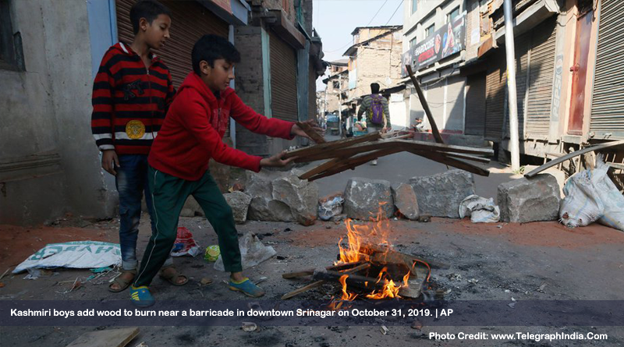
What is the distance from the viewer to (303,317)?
2395 millimetres

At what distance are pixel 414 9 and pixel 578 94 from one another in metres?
19.4

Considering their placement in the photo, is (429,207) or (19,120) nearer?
(19,120)

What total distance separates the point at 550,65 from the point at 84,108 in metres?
10.5

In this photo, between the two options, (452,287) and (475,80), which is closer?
(452,287)

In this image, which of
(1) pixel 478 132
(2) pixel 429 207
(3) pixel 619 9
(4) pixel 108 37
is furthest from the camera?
(1) pixel 478 132

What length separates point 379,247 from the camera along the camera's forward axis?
3.05m

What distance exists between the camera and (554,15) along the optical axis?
352 inches

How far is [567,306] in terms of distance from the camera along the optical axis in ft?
8.50

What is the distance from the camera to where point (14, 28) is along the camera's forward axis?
3.97 metres

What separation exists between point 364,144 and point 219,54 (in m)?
1.18

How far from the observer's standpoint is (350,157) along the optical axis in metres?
2.78

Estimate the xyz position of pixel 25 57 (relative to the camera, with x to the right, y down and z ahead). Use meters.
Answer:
(-3.26, -1.32, 4.03)

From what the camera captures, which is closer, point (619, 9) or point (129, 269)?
point (129, 269)

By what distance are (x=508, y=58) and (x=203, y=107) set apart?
976 centimetres

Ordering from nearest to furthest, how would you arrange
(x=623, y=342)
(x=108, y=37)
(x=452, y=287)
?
(x=623, y=342)
(x=452, y=287)
(x=108, y=37)

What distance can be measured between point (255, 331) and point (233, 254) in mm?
670

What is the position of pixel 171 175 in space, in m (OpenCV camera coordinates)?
(-1.01, 0.01, 2.54)

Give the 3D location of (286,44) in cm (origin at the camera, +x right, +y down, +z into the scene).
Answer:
(-93, -473, 1302)

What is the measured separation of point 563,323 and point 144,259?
2906mm

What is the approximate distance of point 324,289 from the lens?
9.05 feet

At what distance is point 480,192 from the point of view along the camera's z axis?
270 inches

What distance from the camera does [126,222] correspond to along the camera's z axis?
2.84 m
